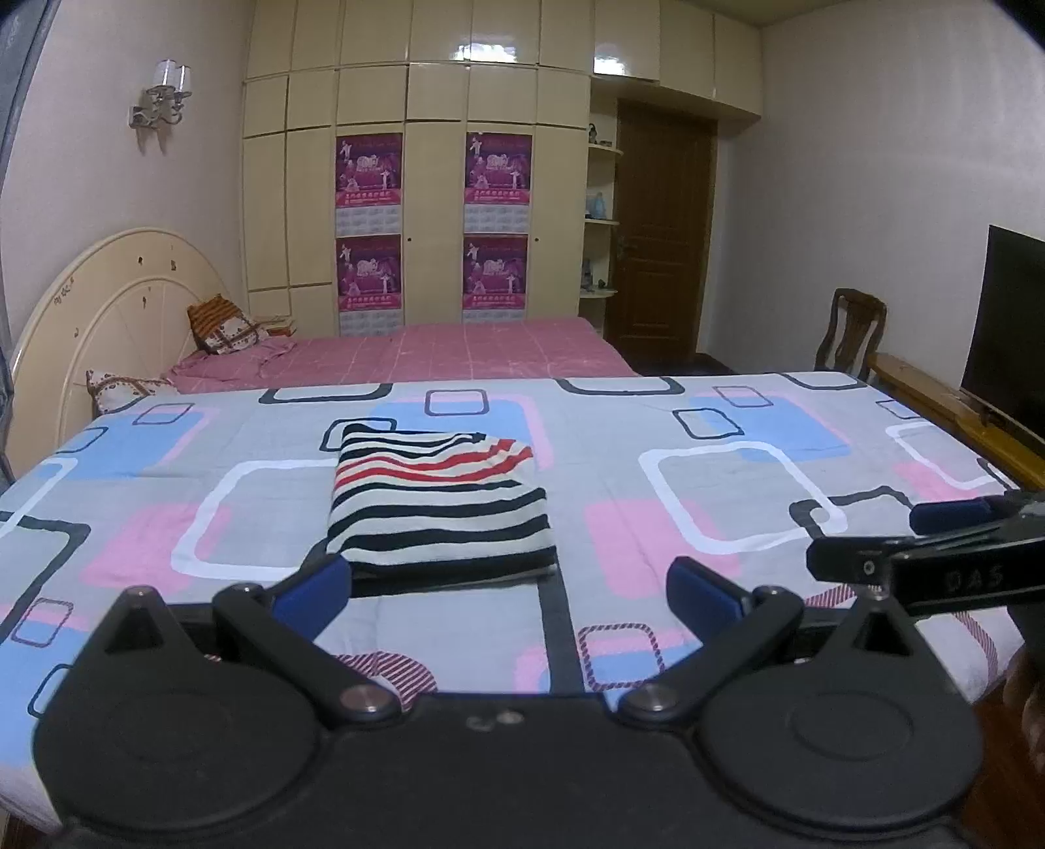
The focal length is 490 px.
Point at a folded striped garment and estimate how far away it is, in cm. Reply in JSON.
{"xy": [439, 500], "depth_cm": 46.0}
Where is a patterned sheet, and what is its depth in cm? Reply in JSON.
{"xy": [686, 471], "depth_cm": 61.9}
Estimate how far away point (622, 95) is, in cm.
263.1
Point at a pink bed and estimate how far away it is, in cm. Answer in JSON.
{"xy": [425, 350], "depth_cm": 187.6}
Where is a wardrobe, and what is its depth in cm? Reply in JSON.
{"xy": [425, 164], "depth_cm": 238.9}
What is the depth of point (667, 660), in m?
0.341
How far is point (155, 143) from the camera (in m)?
1.246
